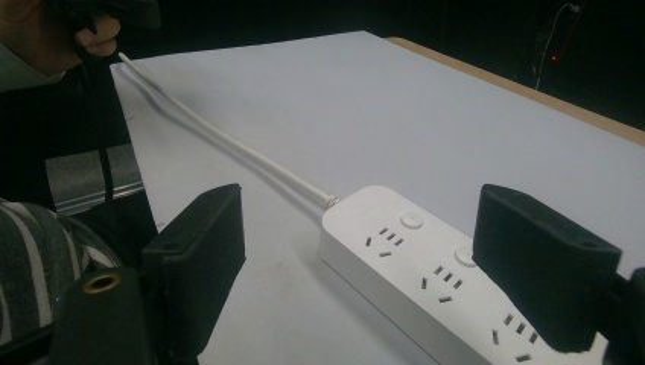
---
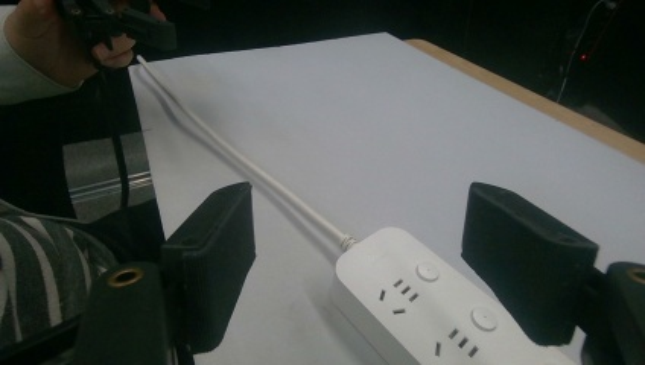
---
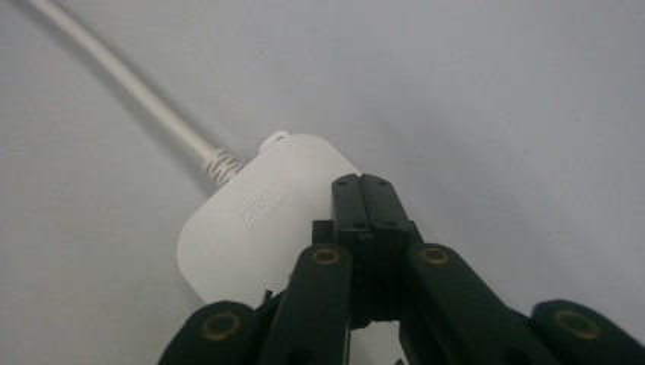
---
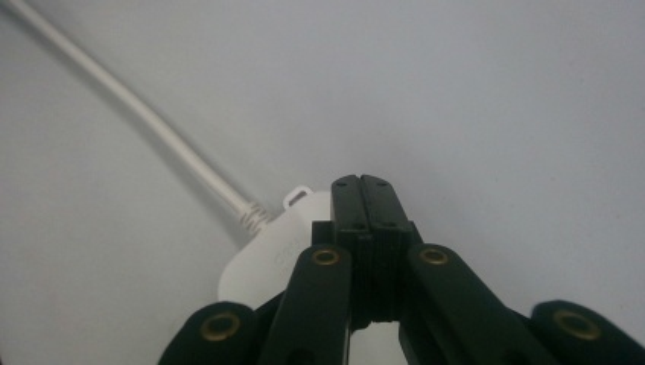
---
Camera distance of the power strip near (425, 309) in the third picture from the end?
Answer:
~19.6 cm
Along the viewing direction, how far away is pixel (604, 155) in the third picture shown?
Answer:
~14.8 cm
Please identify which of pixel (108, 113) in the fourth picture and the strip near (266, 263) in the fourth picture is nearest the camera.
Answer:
the strip near (266, 263) in the fourth picture
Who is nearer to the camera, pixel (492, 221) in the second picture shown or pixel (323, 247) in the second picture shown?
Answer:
pixel (492, 221) in the second picture shown
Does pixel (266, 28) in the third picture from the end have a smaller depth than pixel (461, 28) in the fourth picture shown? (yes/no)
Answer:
no
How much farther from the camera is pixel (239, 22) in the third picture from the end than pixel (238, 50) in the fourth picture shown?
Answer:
79.6 cm
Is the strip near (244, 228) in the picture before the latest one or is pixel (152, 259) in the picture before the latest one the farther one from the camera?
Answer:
pixel (152, 259) in the picture before the latest one
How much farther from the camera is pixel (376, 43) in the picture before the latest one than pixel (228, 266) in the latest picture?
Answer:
3.4 cm
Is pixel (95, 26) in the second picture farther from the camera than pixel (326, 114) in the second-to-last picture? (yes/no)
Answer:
yes
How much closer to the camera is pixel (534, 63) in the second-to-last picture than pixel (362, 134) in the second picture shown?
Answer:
23.7 cm
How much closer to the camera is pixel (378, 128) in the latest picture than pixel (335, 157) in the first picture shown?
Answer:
14.8 cm
